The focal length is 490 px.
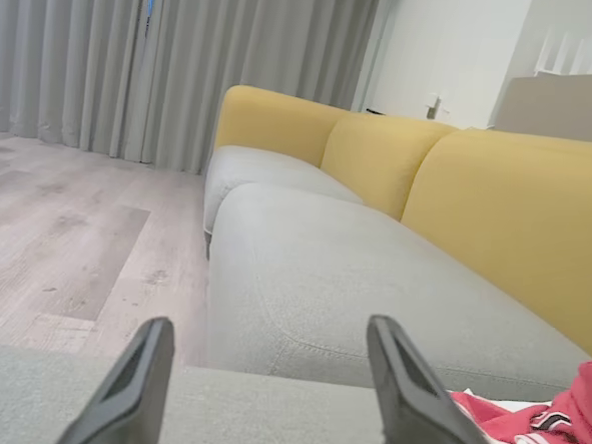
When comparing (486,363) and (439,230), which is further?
(439,230)

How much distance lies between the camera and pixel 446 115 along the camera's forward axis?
2267 millimetres

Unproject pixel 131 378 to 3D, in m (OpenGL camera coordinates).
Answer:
(-0.028, -0.027, -0.080)

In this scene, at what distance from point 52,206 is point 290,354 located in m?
1.732

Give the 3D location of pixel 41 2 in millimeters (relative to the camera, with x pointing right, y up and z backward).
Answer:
(-1650, 1420, -3260)

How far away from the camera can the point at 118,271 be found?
4.891ft

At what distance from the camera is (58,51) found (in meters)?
3.332

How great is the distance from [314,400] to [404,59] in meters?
2.813

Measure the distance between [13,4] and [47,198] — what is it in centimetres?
190.8

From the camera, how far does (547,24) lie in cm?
185.8

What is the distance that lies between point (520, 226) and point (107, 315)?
995mm

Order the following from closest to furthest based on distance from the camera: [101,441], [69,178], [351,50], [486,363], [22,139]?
1. [101,441]
2. [486,363]
3. [69,178]
4. [22,139]
5. [351,50]

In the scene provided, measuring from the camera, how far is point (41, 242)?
1.560 metres

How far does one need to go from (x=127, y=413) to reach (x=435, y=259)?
1054 millimetres

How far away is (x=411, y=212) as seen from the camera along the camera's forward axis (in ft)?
5.426

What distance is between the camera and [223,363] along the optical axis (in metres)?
0.670

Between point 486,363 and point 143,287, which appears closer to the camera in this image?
point 486,363

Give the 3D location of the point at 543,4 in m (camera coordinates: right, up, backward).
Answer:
(0.855, 0.747, -1.843)

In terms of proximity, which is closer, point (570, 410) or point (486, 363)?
point (570, 410)

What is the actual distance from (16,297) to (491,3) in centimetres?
202.7

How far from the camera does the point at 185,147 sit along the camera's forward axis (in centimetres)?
360.3

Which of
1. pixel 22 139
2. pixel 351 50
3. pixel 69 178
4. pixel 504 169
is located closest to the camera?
pixel 504 169

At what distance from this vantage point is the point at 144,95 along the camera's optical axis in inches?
137.11
